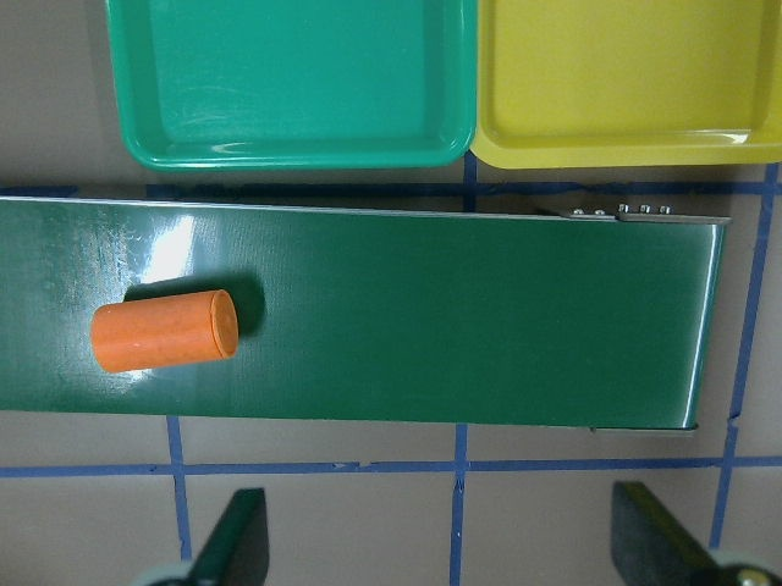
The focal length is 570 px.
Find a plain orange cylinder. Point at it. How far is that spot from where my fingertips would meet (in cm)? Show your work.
Where the fingertips would meet: pixel (435, 497), depth ≈ 16.0 cm
Plain orange cylinder: pixel (188, 329), depth ≈ 35.8 cm
Forward = object depth − fingertip depth = 35.8 − 16.0 = 19.8 cm
Right of the fingertips ≈ -14.1 cm
Down from the fingertips ≈ -3.5 cm
Distance = √(forward² + right² + down²) = √(19.8² + (-14.1)² + (-3.5)²) = 24.6 cm
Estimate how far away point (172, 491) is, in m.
0.498
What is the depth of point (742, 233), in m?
0.453
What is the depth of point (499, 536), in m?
0.515
